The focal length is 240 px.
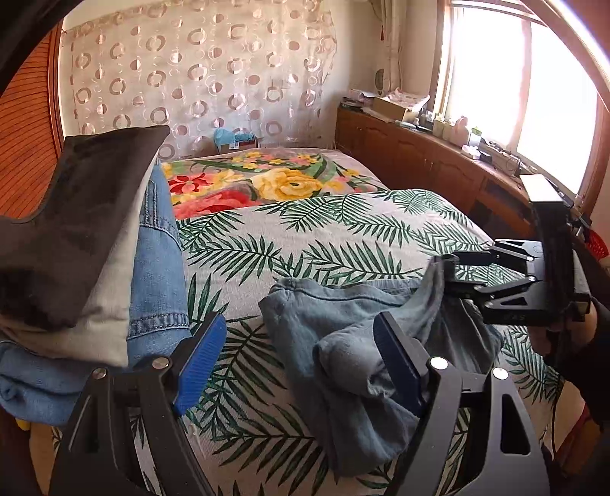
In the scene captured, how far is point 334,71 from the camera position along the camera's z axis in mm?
1586

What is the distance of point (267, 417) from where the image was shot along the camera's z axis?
0.141 meters

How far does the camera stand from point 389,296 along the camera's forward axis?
8.13 inches

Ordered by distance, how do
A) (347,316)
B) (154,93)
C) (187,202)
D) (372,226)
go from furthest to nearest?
1. (154,93)
2. (187,202)
3. (372,226)
4. (347,316)

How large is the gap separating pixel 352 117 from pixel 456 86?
98.4 centimetres

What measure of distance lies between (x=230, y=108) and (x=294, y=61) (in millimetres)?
665

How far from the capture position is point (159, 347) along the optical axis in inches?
4.62

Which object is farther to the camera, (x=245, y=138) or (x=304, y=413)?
(x=245, y=138)

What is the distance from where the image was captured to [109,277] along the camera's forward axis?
0.101 metres

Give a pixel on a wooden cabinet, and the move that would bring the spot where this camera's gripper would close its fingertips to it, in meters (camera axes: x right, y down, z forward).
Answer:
[439,160], offset (0.866, -0.640, 1.056)

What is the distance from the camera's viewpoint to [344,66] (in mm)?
1574

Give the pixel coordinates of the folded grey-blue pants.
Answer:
(343,343)

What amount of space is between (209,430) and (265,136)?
6.780ft

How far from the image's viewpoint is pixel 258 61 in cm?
134.8

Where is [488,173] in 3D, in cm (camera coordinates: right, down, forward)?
(101.7, -45.4, 90.6)

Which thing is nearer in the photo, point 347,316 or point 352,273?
point 347,316

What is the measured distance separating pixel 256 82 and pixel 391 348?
2031 mm

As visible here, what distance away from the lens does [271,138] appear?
6.077 ft

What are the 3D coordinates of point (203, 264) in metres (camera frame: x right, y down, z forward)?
(-0.104, 0.007, 0.245)

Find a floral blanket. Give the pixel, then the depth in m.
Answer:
[275,183], 0.962 m
